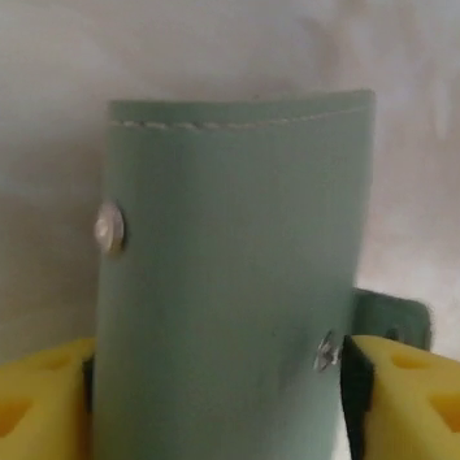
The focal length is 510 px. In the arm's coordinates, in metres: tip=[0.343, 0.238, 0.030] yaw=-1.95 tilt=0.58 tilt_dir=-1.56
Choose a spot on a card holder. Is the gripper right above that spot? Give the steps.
Card holder: at (228, 267)
Going straight down, the gripper lands at: (231, 361)
Offset right in the picture: about -0.009 m
Offset up in the picture: about 0.025 m
Picture right, in the arm's axes = (cos(yaw), sin(yaw)) = (cos(-1.95), sin(-1.95)) = (-0.370, -0.929)
Picture up, in the arm's axes = (-sin(yaw), cos(yaw)) = (0.929, -0.370)
Move = offset right * picture right + offset up * picture up = -0.009 * (-0.370, -0.929) + 0.025 * (0.929, -0.370) = (0.027, -0.001) m
Goal = tip + move = (0.343, 0.238) + (0.027, -0.001) = (0.370, 0.237) m
Length of the move = sqrt(0.027^2 + (-0.001)^2) = 0.027 m
Lined up (within 0.02 m)? 0.027 >= 0.02, so no
